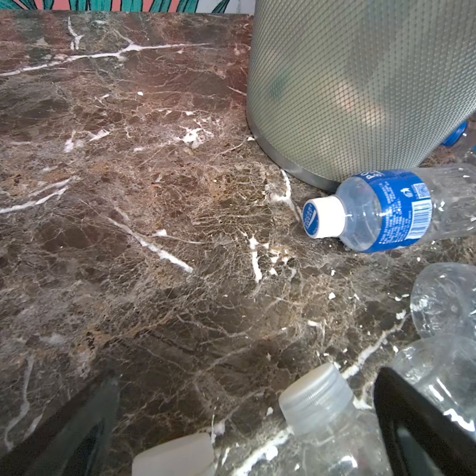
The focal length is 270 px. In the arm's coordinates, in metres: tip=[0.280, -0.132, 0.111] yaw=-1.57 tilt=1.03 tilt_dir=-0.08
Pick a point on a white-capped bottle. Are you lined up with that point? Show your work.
White-capped bottle: at (356, 448)
Spot straight below the gripper: (219, 396)
Offset right in the image ≈ 0.090 m
Offset up in the image ≈ -0.028 m
Image right, in the arm's axes = (cos(yaw), sin(yaw)) = (cos(-1.57), sin(-1.57)) = (0.001, -1.000)
Image up, in the arm's axes = (-sin(yaw), cos(yaw)) = (1.000, 0.001)
Move = offset right · image right + offset up · image up = 0.090 · (0.001, -1.000) + (-0.028) · (1.000, 0.001) = (-0.028, -0.090) m
Goal = tip + move = (0.280, -0.132) + (-0.028, -0.090) = (0.252, -0.222) m
Length of the move = √((-0.028)² + (-0.090)²) = 0.094 m
Lined up (within 0.02 m)? 0.094 ≥ 0.02, so no
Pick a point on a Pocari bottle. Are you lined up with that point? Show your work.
Pocari bottle: at (396, 209)
Spot straight below the gripper: (219, 396)
Offset right in the image ≈ 0.121 m
Offset up in the image ≈ 0.110 m
Image right, in the arm's axes = (cos(yaw), sin(yaw)) = (cos(-1.57), sin(-1.57)) = (0.001, -1.000)
Image up, in the arm's axes = (-sin(yaw), cos(yaw)) = (1.000, 0.001)
Move = offset right · image right + offset up · image up = 0.121 · (0.001, -1.000) + 0.110 · (1.000, 0.001) = (0.110, -0.121) m
Goal = tip + move = (0.280, -0.132) + (0.110, -0.121) = (0.390, -0.253) m
Length of the move = √(0.110² + (-0.121)²) = 0.164 m
Lined up (within 0.02 m)? 0.164 ≥ 0.02, so no
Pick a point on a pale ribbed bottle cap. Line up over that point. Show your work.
Pale ribbed bottle cap: at (319, 395)
Spot straight below the gripper: (219, 396)
Offset right in the image ≈ 0.049 m
Offset up in the image ≈ -0.001 m
Image right, in the arm's axes = (cos(yaw), sin(yaw)) = (cos(-1.57), sin(-1.57)) = (0.001, -1.000)
Image up, in the arm's axes = (-sin(yaw), cos(yaw)) = (1.000, 0.001)
Move = offset right · image right + offset up · image up = 0.049 · (0.001, -1.000) + (-0.001) · (1.000, 0.001) = (-0.001, -0.049) m
Goal = tip + move = (0.280, -0.132) + (-0.001, -0.049) = (0.279, -0.181) m
Length of the move = √((-0.001)² + (-0.049)²) = 0.049 m
Lined up to begin with (within 0.02 m)? 0.049 ≥ 0.02, so no
